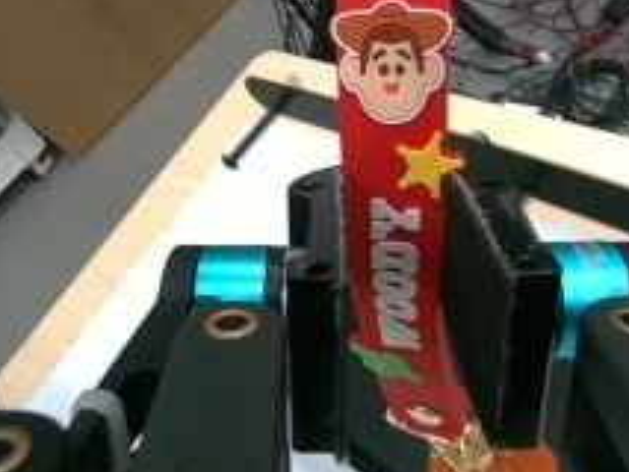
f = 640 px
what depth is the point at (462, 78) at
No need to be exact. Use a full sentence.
The point at (462, 78) is at a depth of 138 centimetres.
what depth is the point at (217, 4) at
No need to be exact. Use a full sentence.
The point at (217, 4) is at a depth of 199 centimetres.
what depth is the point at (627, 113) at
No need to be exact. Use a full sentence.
The point at (627, 113) is at a depth of 114 centimetres.
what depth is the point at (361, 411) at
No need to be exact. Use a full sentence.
The point at (361, 411) is at a depth of 40 centimetres.
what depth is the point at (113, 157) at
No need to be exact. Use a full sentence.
The point at (113, 157) is at a depth of 186 centimetres.
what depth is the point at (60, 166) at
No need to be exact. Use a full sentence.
The point at (60, 166) is at a depth of 196 centimetres.
